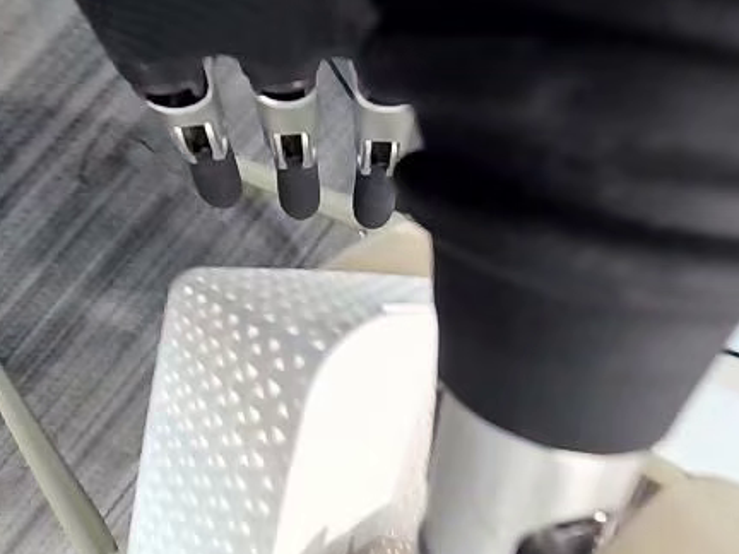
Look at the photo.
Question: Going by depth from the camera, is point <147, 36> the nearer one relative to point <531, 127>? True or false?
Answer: False.

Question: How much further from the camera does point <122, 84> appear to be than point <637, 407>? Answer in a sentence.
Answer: Point <122, 84> is farther by 0.491 m.

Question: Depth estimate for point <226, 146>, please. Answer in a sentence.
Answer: Point <226, 146> sits about 0.165 m away.

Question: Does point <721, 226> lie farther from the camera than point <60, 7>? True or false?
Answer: False.

